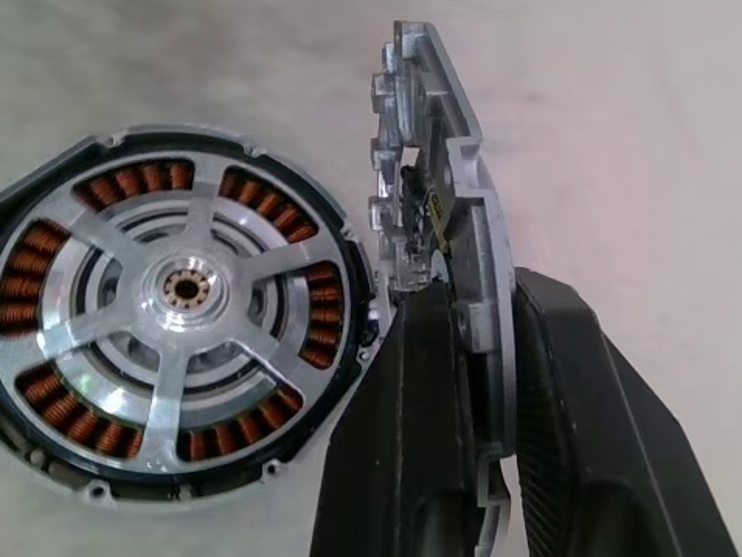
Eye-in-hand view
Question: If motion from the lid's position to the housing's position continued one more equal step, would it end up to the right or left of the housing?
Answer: left

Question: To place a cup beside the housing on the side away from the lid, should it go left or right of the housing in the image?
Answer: left

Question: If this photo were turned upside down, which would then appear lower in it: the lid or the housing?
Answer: the lid

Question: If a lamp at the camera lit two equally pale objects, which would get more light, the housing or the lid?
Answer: the lid

